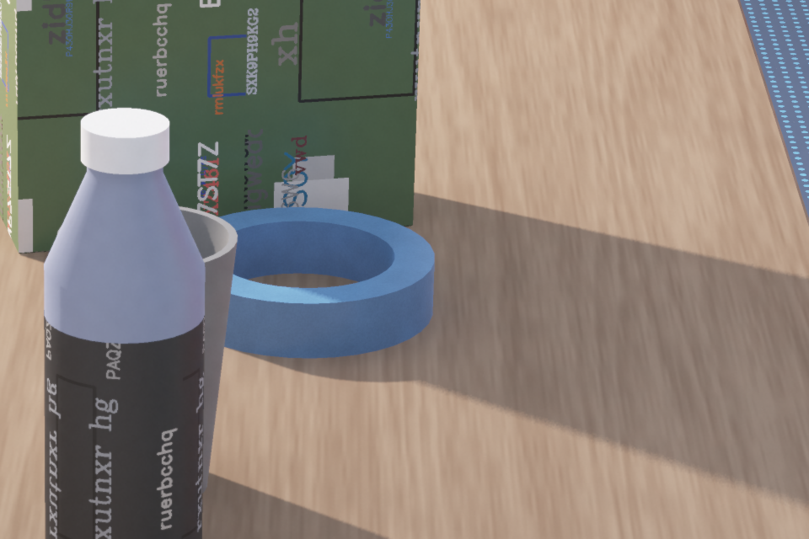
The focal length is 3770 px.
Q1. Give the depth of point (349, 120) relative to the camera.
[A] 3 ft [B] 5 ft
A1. [B]

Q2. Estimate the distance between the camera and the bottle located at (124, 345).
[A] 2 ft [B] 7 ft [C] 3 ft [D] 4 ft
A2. [D]

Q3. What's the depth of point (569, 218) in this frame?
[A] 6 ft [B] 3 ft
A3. [A]

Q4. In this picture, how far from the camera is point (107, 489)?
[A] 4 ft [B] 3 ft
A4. [A]

